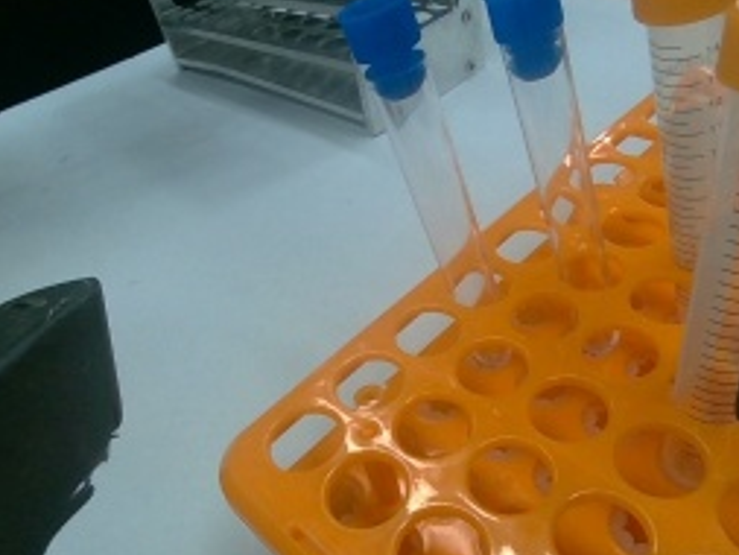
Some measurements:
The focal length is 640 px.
the point at 445,401 camera depth (cm): 15.6
the point at 503,281 camera depth (cm): 18.7
the point at 197,430 camera depth (cm): 23.0
the point at 220,392 camera depth (cm): 24.2
the point at 684,401 camera depth (cm): 13.9
the point at 711,544 camera depth (cm): 11.6
the point at 229,471 camera distance (cm): 15.3
Euclidean the point at 503,281–the point at 229,471 (cm): 9.3
